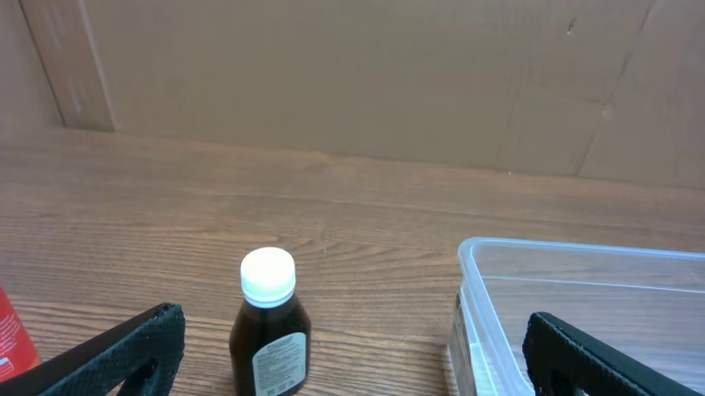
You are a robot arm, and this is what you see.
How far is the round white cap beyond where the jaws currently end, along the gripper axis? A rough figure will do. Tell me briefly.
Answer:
About 9 cm along the axis.
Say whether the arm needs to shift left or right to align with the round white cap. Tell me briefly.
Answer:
Easy: left.
